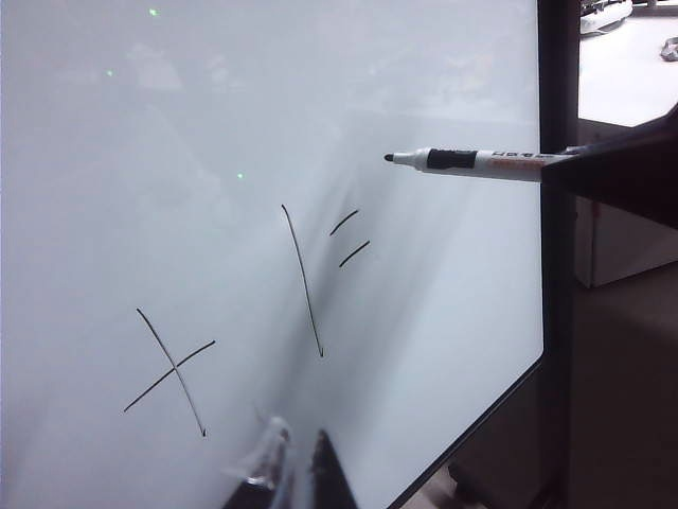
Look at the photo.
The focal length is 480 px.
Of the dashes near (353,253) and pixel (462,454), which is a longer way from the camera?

pixel (462,454)

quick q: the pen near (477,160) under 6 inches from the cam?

No

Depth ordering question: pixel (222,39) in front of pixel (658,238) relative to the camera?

Yes

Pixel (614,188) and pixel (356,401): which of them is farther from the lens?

pixel (356,401)

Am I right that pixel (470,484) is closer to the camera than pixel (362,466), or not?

No

